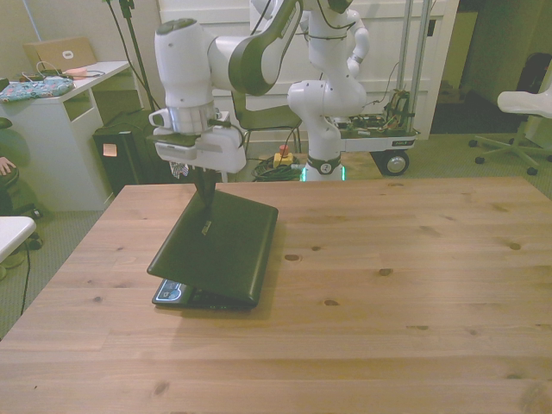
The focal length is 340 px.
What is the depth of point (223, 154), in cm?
62.9
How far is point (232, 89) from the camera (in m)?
0.62
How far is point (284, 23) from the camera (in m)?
0.62
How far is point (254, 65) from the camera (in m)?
0.57
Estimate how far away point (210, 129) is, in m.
0.63
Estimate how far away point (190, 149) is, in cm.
66.1
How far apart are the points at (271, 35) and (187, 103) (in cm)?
18.8
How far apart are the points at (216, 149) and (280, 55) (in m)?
0.21
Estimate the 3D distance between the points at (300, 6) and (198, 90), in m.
0.28
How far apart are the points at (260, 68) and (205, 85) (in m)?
0.10
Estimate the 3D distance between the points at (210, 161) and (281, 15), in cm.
29.5
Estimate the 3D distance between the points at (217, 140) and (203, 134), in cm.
3.1
